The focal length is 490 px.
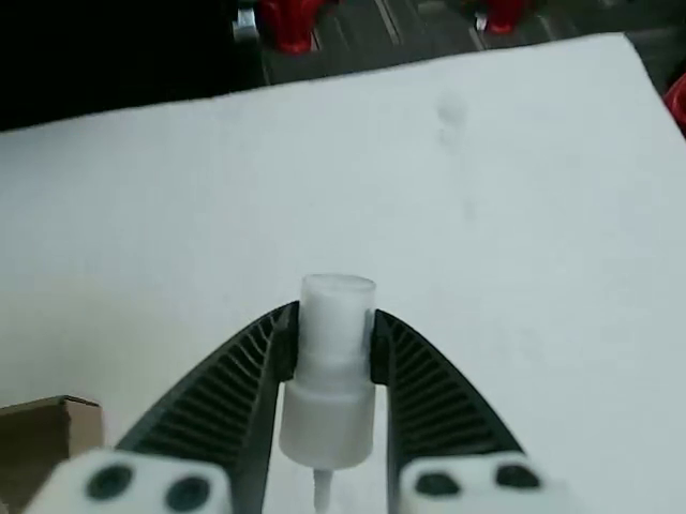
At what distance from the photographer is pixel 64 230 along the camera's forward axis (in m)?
0.353

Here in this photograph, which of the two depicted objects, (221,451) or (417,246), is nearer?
(221,451)

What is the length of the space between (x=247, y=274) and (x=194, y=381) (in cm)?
24.4

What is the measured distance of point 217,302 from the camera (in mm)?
334

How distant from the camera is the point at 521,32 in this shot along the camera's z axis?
4.367 feet

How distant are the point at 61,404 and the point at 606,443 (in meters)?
0.332

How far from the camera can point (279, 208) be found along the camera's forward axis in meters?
0.363

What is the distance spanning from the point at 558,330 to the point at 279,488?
21.3 cm

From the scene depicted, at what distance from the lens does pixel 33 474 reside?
0.283 meters

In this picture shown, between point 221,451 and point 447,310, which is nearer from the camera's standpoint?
point 221,451

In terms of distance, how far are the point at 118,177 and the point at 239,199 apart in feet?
0.304

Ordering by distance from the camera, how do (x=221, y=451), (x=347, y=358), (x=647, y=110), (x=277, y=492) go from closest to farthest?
(x=221, y=451)
(x=347, y=358)
(x=277, y=492)
(x=647, y=110)

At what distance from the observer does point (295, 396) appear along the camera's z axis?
13.2 centimetres

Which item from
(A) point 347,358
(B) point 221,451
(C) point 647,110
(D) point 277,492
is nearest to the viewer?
(B) point 221,451

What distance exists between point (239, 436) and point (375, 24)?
1418 mm

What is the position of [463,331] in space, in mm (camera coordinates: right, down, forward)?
(87, 55, 335)

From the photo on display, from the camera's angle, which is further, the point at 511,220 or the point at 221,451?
the point at 511,220

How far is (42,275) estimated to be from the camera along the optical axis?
0.344 meters

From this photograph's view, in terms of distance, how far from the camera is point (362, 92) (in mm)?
407

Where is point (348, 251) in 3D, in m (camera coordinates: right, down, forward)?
(0.009, 0.000, 0.353)

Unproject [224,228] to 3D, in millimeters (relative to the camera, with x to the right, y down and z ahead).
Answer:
(-82, -17, 356)

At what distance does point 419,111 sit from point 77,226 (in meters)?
0.279

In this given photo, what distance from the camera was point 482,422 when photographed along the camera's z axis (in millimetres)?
90
